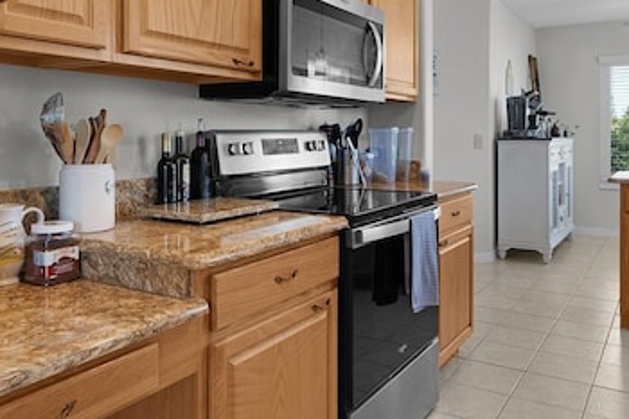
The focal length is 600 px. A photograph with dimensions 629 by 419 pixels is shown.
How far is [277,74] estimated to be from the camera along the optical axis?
2105mm

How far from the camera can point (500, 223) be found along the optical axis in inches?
223

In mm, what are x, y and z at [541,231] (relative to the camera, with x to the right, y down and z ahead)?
(2106, 190, 5469)

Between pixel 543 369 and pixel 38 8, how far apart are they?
2.79 meters

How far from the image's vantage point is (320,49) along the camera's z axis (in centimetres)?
230

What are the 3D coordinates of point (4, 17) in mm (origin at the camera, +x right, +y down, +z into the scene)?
(-680, -426, 1310)

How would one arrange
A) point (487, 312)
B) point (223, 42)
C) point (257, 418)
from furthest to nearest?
point (487, 312) → point (223, 42) → point (257, 418)

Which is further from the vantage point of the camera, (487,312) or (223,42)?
(487,312)

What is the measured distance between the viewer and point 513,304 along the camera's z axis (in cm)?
422

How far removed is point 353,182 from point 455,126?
3.00 metres

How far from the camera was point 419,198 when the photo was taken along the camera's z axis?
2393 mm

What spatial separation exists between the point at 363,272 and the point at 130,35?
1.05 metres

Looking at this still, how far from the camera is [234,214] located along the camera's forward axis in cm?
195

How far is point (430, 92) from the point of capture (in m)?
3.33

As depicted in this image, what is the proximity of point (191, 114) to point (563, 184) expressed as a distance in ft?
15.9

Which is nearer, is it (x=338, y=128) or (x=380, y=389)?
(x=380, y=389)

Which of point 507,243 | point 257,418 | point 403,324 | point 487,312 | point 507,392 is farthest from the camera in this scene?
point 507,243

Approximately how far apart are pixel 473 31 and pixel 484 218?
176cm

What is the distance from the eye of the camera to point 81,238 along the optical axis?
1.65 meters

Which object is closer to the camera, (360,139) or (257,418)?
(257,418)

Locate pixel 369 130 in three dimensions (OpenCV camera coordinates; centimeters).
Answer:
(31, -45, 334)

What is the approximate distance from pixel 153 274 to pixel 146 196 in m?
0.69

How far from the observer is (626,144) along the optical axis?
675 cm
